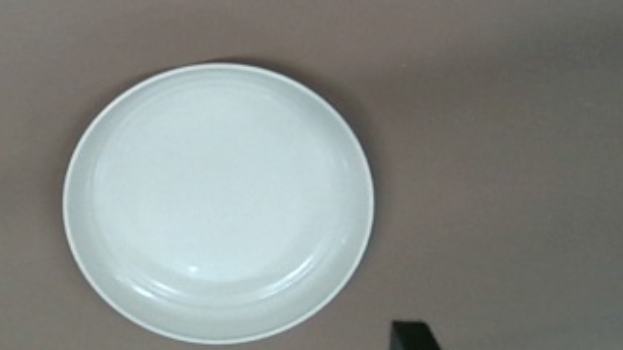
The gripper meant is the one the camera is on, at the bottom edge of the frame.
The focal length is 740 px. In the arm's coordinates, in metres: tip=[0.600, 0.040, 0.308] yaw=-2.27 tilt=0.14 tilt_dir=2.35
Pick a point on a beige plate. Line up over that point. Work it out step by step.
Beige plate: pixel (218, 204)
Going straight down, the gripper lands at: (211, 38)
Offset right in the picture ≈ 0.002 m
Offset up in the picture ≈ -0.113 m
Picture right, in the arm's axes = (cos(yaw), sin(yaw)) = (cos(-2.27), sin(-2.27)) = (-0.644, -0.765)
Picture up, in the arm's axes = (-sin(yaw), cos(yaw)) = (0.765, -0.644)
Move = offset right · picture right + offset up · picture up = 0.002 · (-0.644, -0.765) + (-0.113) · (0.765, -0.644) = (-0.088, 0.071) m
Goal = tip + move = (0.600, 0.040) + (-0.088, 0.071) = (0.512, 0.111) m
Length of the move = √((-0.088)² + 0.071²) = 0.113 m
Lined up before the move (within 0.02 m)? 0.113 ≥ 0.02, so no
